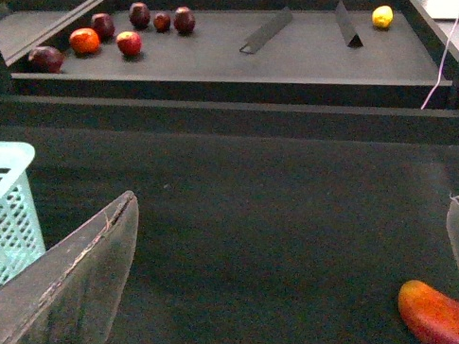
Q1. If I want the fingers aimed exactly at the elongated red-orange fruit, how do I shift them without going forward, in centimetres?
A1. right by 18.3 centimeters / down by 34.5 centimeters

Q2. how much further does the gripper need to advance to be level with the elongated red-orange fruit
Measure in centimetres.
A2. 18.0 centimeters

